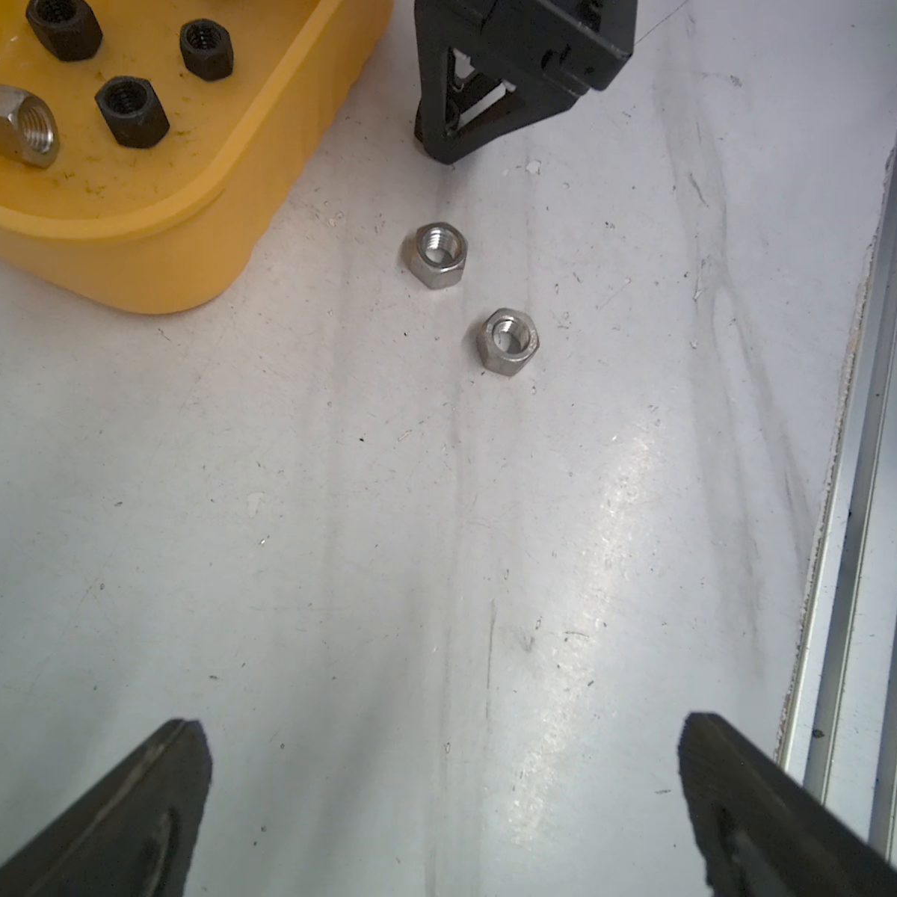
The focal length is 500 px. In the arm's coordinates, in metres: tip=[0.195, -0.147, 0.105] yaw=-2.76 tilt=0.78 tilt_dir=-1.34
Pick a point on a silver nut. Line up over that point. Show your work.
Silver nut: at (24, 127)
Where the gripper would land: (387, 676)
Error right in the picture ~ -0.146 m
Error up in the picture ~ 0.191 m
Picture right, in the arm's axes = (cos(yaw), sin(yaw)) = (cos(-2.76), sin(-2.76)) = (-0.928, -0.372)
Picture up, in the arm's axes = (-sin(yaw), cos(yaw)) = (0.372, -0.928)
Move = error right * picture right + error up * picture up = -0.146 * (-0.928, -0.372) + 0.191 * (0.372, -0.928) = (0.207, -0.123) m
Goal = tip + move = (0.195, -0.147) + (0.207, -0.123) = (0.402, -0.270) m
Distance to move = sqrt(0.207**2 + (-0.123)**2) = 0.241 m
Lined up already (within 0.02 m)? 0.241 >= 0.02, so no
